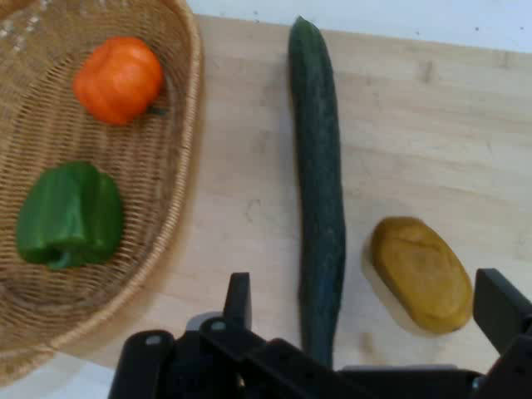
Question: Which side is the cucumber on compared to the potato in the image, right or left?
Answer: Left.

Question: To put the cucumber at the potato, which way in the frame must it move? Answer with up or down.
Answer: Down.

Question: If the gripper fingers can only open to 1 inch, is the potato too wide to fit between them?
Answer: Yes.

